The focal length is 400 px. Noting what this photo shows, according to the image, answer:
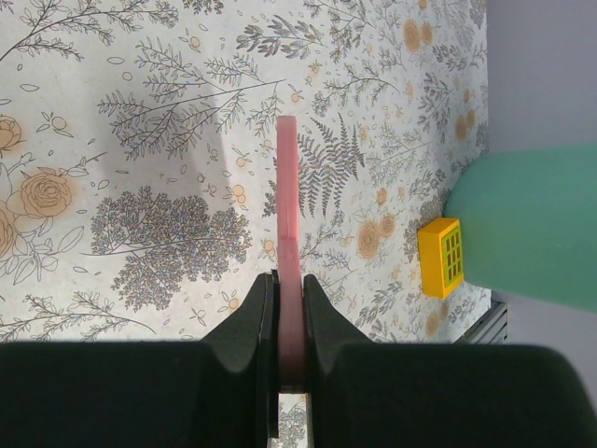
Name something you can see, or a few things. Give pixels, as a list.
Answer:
- pink brush (288, 225)

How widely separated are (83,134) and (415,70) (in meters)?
0.419

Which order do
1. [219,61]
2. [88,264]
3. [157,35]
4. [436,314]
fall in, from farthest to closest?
1. [436,314]
2. [219,61]
3. [157,35]
4. [88,264]

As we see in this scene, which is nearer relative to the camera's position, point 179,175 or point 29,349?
point 29,349

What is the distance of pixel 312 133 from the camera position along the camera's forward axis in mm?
396

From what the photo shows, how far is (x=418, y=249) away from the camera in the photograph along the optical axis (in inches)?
21.94

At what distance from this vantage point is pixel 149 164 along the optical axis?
283mm

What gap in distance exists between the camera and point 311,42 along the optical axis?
386mm

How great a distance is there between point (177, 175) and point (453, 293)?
1.678 ft

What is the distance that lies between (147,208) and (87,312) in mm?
79

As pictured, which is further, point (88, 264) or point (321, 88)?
point (321, 88)

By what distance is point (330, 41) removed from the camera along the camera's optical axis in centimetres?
40.5

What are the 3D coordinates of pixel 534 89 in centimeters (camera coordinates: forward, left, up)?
(69.4, -41.0, 23.4)

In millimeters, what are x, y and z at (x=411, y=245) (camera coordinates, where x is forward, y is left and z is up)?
(546, -154, -30)

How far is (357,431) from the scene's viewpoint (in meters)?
0.031

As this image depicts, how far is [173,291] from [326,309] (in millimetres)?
226

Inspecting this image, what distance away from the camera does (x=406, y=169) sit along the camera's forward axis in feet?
1.711

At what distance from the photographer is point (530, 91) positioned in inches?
27.54
